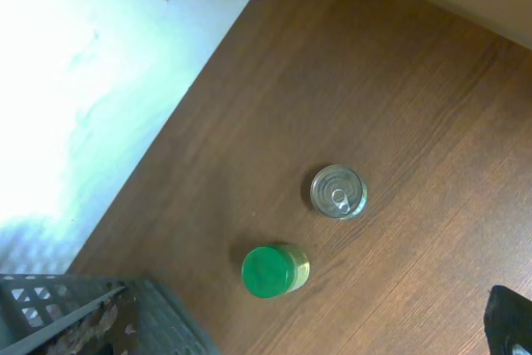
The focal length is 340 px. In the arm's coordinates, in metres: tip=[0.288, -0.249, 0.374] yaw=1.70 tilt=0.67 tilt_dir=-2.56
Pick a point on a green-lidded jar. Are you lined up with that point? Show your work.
Green-lidded jar: pixel (277, 266)
Where the gripper would land if lowered vertically: (408, 252)
Gap right in the image ≈ -0.154 m
Gap up in the image ≈ -0.017 m
Image right, in the arm's axes = (cos(yaw), sin(yaw)) = (cos(1.70), sin(1.70)) = (-0.129, 0.992)
Image up, in the arm's axes = (-sin(yaw), cos(yaw)) = (-0.992, -0.129)
Move = gap right * image right + gap up * image up = -0.154 * (-0.129, 0.992) + (-0.017) * (-0.992, -0.129) = (0.037, -0.151) m
Goal = tip + move = (0.288, -0.249) + (0.037, -0.151) = (0.325, -0.400) m
Length of the move = sqrt(0.037^2 + (-0.151)^2) = 0.155 m
Lined up (within 0.02 m)? 0.155 >= 0.02, so no
